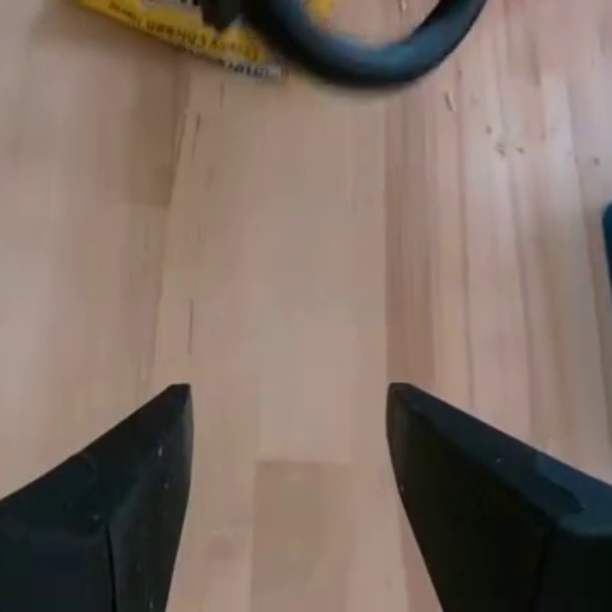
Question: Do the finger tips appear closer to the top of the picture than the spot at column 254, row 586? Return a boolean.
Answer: true

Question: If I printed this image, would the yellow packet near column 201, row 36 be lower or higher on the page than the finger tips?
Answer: higher

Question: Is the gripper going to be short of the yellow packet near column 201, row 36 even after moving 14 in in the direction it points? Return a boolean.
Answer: false

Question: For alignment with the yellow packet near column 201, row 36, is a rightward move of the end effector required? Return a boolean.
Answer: false

